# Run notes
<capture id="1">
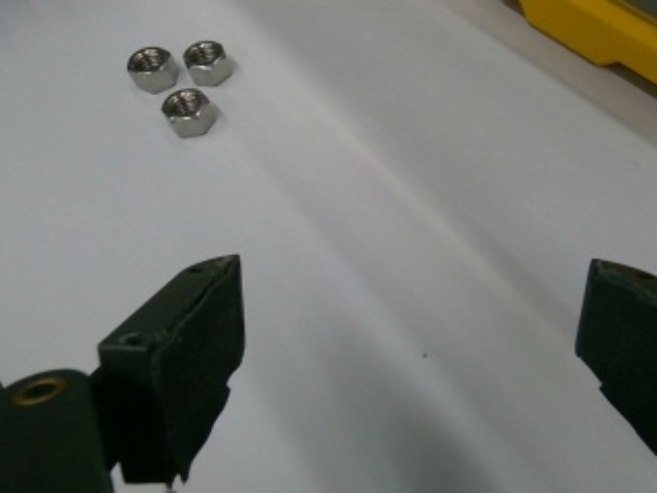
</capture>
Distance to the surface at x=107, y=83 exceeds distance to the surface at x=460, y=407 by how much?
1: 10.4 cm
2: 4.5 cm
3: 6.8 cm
1: 10.4 cm
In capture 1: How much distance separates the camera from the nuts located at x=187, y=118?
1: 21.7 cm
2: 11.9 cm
1: 21.7 cm
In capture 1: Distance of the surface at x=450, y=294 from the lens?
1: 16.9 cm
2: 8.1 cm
1: 16.9 cm
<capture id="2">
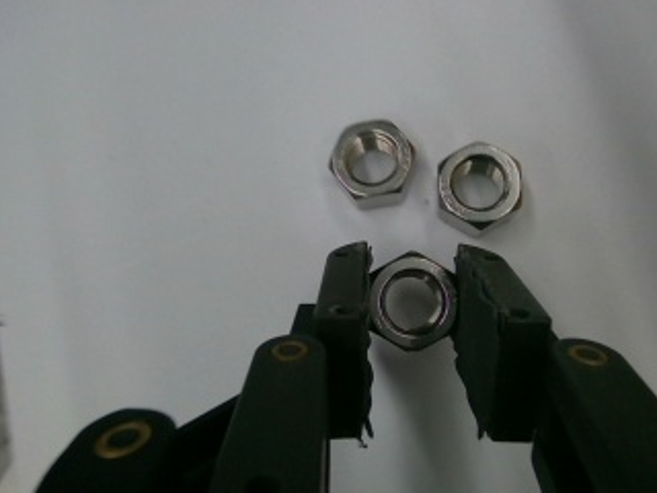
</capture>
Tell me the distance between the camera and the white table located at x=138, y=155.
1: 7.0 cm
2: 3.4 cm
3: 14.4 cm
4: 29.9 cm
3: 14.4 cm
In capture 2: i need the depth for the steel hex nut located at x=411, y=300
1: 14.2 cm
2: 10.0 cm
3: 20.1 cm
2: 10.0 cm
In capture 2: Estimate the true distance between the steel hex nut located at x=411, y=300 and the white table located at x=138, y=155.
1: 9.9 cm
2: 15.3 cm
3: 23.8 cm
1: 9.9 cm
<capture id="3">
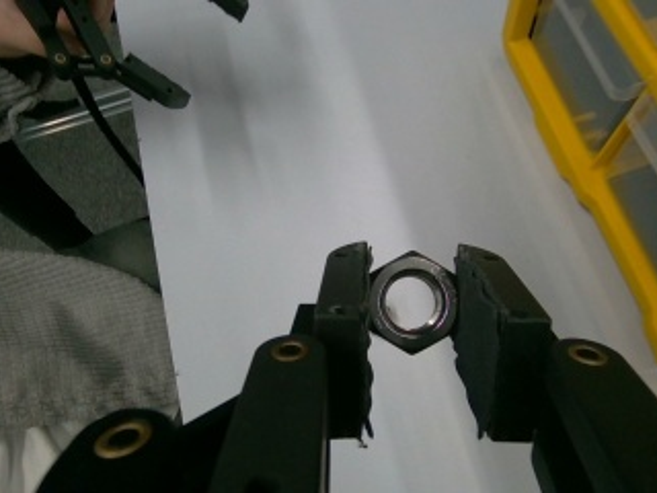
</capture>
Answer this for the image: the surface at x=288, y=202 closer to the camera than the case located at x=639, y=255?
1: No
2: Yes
1: No
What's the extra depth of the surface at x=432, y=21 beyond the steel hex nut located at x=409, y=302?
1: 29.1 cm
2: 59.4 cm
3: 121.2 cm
1: 29.1 cm
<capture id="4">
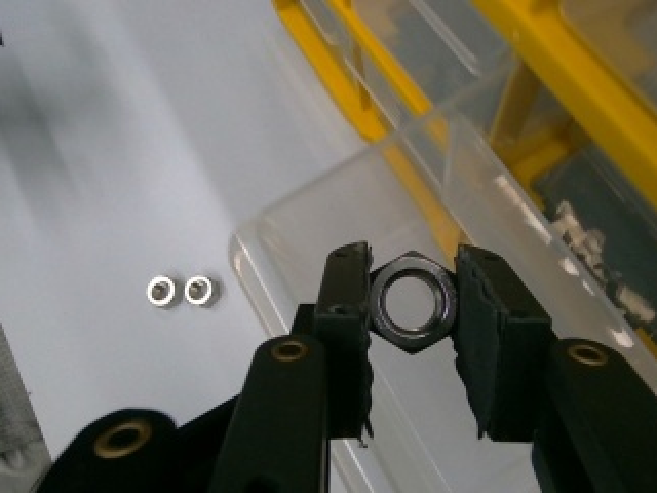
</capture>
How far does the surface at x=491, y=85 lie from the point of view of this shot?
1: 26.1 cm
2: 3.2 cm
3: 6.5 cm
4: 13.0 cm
4: 13.0 cm
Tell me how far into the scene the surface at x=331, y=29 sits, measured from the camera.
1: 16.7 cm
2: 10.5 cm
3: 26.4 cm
3: 26.4 cm
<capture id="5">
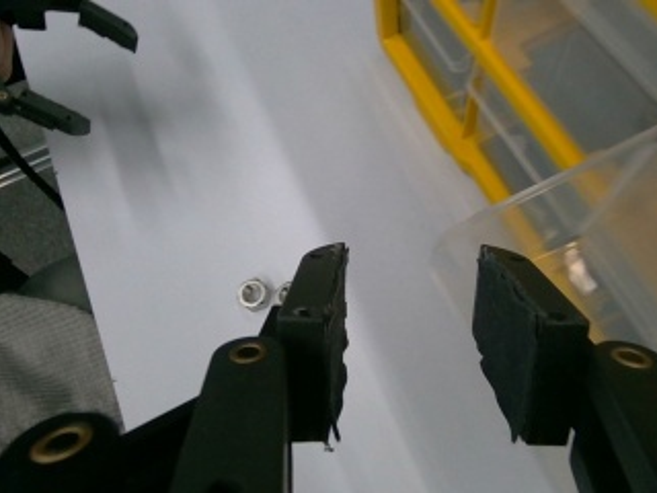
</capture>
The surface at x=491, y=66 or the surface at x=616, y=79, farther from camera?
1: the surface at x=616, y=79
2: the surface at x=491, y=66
2: the surface at x=491, y=66
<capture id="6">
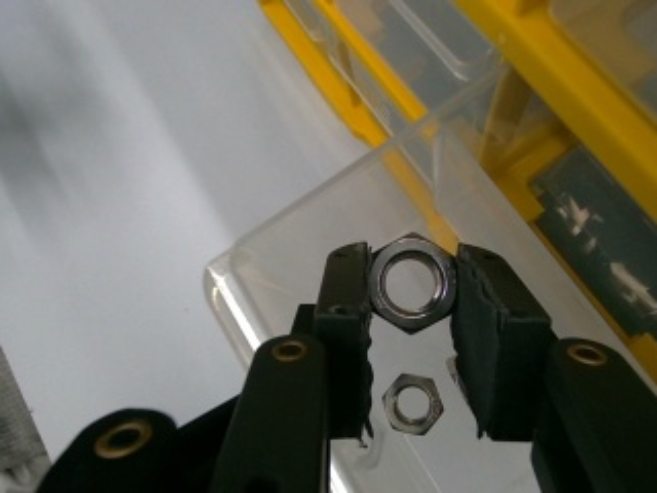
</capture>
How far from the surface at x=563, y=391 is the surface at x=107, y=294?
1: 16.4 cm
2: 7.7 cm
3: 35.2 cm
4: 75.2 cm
3: 35.2 cm
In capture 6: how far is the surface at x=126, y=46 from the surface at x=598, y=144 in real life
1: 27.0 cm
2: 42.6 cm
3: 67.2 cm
2: 42.6 cm
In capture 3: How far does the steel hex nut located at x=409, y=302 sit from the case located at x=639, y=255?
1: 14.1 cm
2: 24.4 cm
2: 24.4 cm
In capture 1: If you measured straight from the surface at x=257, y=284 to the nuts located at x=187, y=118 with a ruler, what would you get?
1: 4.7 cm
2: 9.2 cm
2: 9.2 cm
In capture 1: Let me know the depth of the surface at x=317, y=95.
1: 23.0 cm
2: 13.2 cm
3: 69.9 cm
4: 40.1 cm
1: 23.0 cm
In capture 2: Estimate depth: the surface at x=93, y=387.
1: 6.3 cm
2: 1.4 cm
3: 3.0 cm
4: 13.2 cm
4: 13.2 cm
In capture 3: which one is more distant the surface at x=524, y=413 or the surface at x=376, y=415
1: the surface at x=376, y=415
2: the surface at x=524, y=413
1: the surface at x=376, y=415
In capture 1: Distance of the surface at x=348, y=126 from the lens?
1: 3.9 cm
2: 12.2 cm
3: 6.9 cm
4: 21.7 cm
4: 21.7 cm
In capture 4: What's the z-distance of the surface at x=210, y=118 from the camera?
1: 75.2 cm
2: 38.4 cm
2: 38.4 cm
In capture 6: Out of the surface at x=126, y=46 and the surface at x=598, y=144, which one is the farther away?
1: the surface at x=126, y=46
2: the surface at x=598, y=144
1: the surface at x=126, y=46
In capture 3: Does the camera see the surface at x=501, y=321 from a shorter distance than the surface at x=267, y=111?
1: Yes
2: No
1: Yes
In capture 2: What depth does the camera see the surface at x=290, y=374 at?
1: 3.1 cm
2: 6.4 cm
2: 6.4 cm
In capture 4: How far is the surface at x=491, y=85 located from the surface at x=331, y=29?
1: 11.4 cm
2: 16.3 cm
2: 16.3 cm
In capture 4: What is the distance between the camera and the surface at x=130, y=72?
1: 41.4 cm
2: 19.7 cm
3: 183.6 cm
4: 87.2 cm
1: 41.4 cm
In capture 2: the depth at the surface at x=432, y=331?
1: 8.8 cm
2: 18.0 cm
1: 8.8 cm
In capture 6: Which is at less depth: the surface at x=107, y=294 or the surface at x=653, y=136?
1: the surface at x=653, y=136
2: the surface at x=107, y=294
1: the surface at x=653, y=136
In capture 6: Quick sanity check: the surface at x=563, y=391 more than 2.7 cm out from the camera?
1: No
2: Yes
2: Yes
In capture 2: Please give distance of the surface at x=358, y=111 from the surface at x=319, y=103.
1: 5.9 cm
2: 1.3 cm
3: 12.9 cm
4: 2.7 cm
2: 1.3 cm
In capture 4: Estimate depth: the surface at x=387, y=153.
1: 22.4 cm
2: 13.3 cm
2: 13.3 cm
